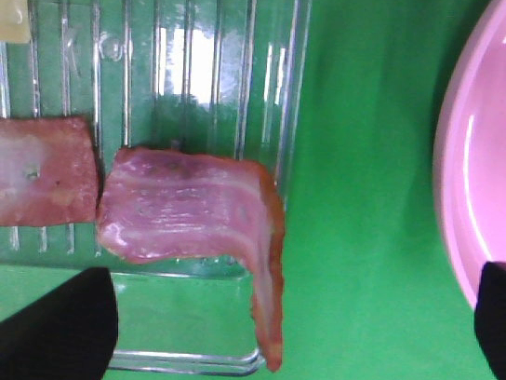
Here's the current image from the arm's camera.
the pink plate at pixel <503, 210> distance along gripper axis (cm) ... 7.5
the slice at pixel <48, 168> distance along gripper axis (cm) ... 6.6
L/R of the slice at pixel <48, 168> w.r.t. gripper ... left
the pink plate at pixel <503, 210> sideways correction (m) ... right: 0.089
